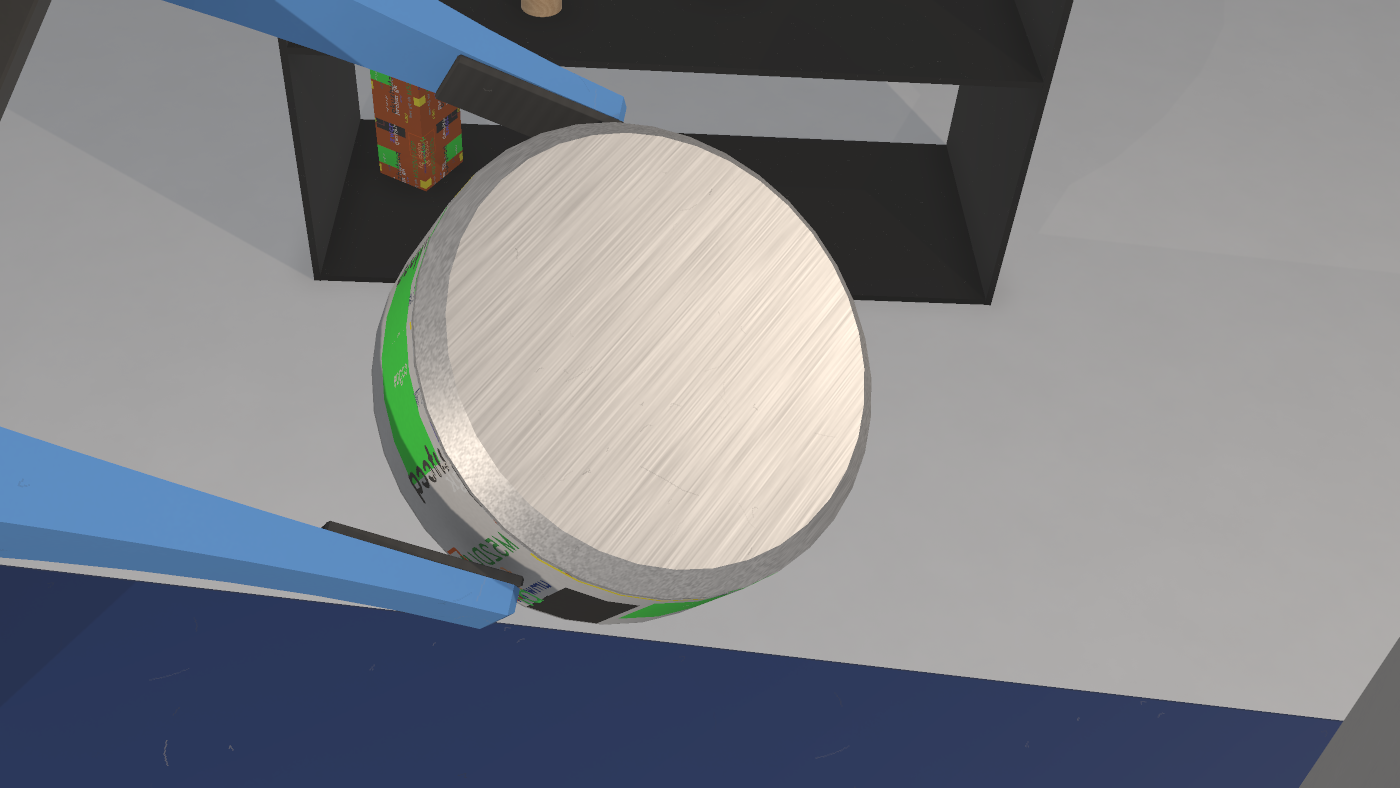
Looking at point (1115, 268) and the can at pixel (622, 375), the camera sits closer to the can at pixel (622, 375).
The straight-line distance between the can at pixel (622, 375) and point (1115, 268) is 1.52 m.
Point (49, 271) sits 1.54 m from the camera.
